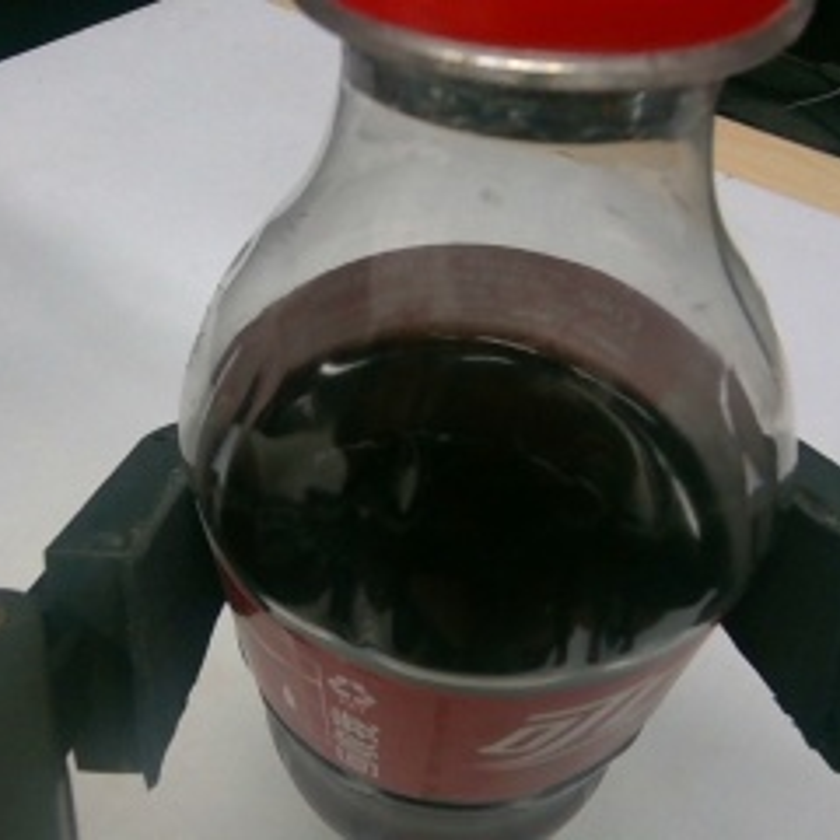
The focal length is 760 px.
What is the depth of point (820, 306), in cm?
33.0
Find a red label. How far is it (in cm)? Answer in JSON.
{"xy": [446, 743], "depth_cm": 7.5}
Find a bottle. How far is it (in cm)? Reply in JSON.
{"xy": [488, 435], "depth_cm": 6.4}
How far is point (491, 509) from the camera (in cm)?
6.4
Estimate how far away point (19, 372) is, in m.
0.302
